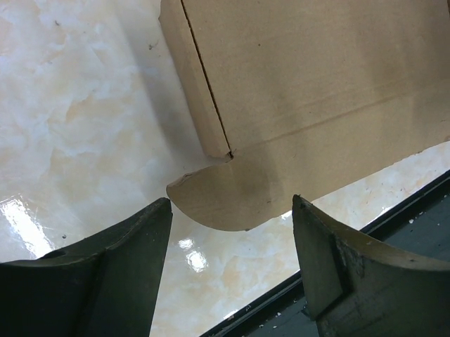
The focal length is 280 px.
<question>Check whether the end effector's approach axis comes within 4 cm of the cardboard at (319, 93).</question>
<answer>no</answer>
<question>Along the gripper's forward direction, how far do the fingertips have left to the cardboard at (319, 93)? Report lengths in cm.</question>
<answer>5.2</answer>
